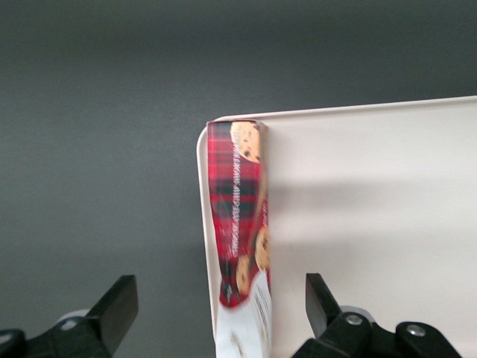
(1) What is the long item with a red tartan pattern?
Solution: It's a narrow cookie package.
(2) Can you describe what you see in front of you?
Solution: I see a pale, shallow tray with rounded corners on a dark grey surface. A long, narrow package with red tartan and pictures of cookies lies along the tray's left side. Two black gripper fingers show at the bottom of the view.
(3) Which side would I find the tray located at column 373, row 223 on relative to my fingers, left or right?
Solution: right
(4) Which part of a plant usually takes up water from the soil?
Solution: The roots
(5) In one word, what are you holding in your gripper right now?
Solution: Nothing
